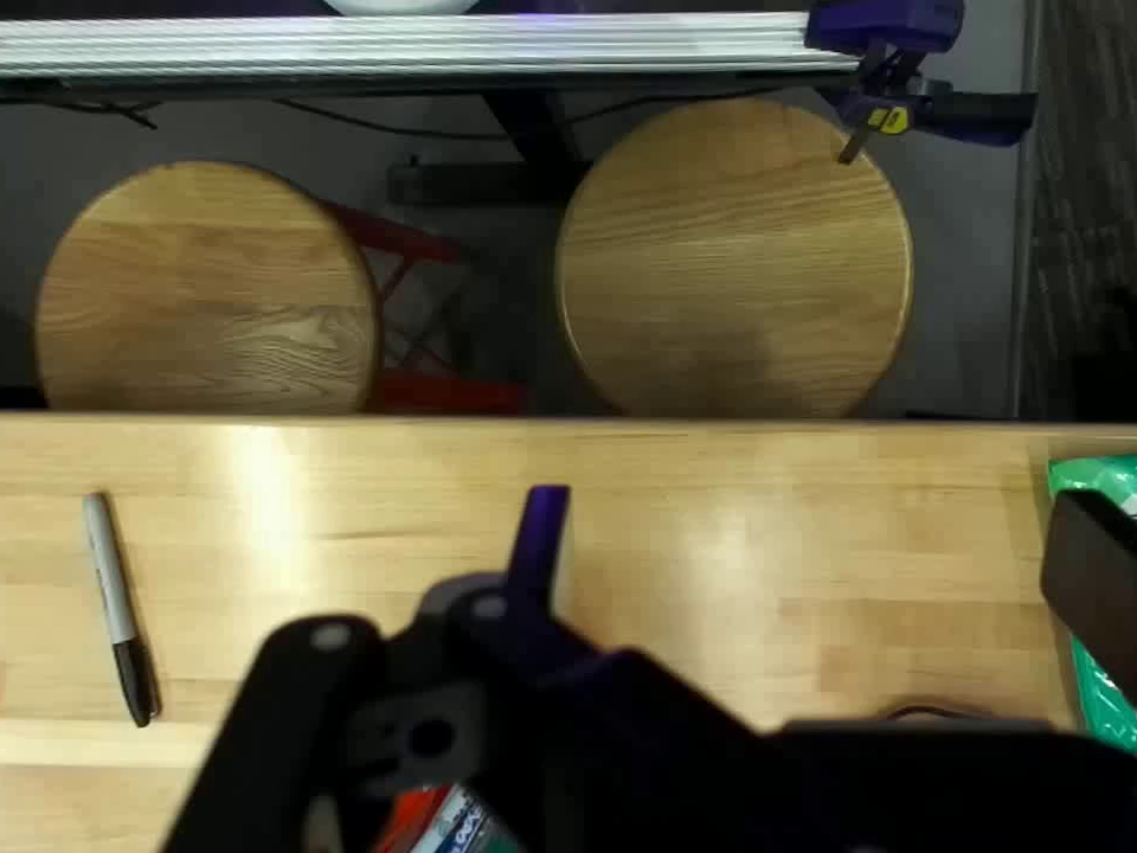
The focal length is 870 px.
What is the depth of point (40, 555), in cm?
50.2
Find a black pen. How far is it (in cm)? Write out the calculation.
Pixel: (132, 655)
Edges: (90, 494), (147, 721)
Span in pixels = sqrt((147 - 90)^2 + (721 - 494)^2) = 234 px
True span ≈ 13.3 cm
Depth = focal length * true span / span in pixels = 870 * 13.3 / 234 = 49.4 cm
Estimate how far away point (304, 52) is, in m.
0.523
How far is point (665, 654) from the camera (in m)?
0.492
